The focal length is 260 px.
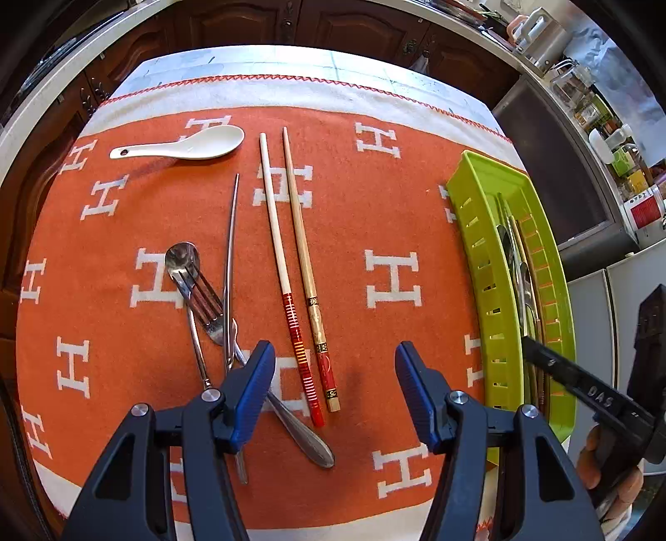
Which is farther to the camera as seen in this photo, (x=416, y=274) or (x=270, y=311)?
(x=416, y=274)

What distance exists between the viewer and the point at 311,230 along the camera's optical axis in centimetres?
18.7

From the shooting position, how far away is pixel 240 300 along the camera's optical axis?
16.2cm

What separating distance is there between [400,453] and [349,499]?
52 mm

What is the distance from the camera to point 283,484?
0.132 metres

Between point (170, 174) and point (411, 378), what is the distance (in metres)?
0.229

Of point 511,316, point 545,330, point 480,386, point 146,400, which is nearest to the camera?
point 146,400

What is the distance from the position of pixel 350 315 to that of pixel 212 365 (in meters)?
0.099

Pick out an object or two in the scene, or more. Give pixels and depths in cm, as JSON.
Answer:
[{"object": "fork", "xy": [203, 300], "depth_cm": 15.5}, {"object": "metal spoon", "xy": [183, 257], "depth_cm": 15.3}, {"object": "orange cloth", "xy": [374, 199], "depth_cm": 20.8}, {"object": "white ceramic spoon", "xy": [188, 144], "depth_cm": 17.7}]

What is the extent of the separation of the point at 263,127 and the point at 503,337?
0.280 meters

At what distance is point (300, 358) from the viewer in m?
0.158

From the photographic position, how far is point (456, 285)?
0.204 meters

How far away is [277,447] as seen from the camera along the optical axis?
0.140 metres

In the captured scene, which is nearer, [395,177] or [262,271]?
[262,271]

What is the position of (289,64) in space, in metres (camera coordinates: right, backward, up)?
(-0.058, -0.256, 0.304)

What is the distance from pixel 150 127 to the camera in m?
0.182

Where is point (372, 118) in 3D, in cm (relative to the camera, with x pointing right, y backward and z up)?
(4.6, -24.2, 18.3)

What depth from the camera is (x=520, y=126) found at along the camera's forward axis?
21.68 inches
